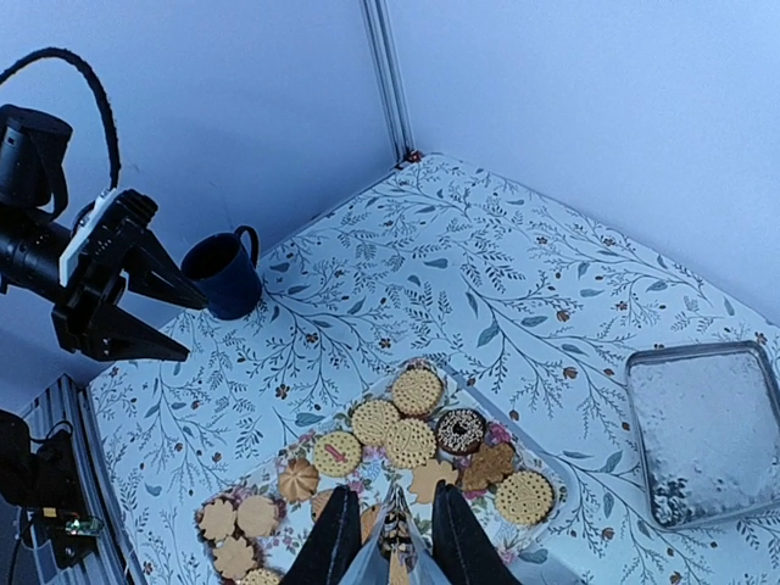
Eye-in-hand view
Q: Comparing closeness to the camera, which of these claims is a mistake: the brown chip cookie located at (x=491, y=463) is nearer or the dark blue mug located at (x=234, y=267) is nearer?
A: The dark blue mug is nearer
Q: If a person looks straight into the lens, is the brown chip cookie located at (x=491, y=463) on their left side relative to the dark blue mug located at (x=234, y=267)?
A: Yes
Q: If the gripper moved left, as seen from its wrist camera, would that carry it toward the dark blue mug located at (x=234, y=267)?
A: Yes
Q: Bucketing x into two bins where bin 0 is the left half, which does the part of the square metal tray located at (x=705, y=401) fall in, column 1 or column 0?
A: Column 1
